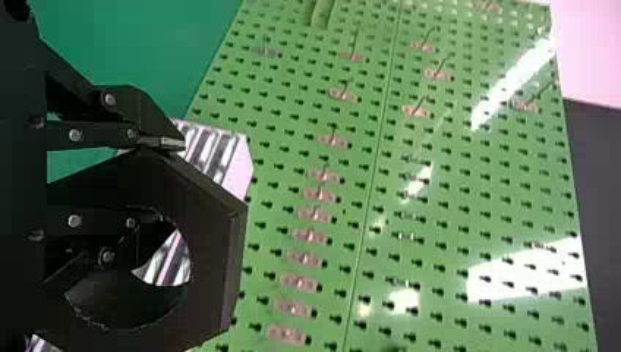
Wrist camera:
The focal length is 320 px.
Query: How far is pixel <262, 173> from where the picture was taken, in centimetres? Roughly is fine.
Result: around 75 centimetres
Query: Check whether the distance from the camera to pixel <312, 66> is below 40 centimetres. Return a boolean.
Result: false
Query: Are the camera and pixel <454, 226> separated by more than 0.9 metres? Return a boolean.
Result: false
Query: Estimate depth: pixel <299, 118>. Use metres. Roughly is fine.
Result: around 0.83 metres
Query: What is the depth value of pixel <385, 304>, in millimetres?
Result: around 653 millimetres
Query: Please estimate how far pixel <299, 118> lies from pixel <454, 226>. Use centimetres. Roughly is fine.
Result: around 46 centimetres
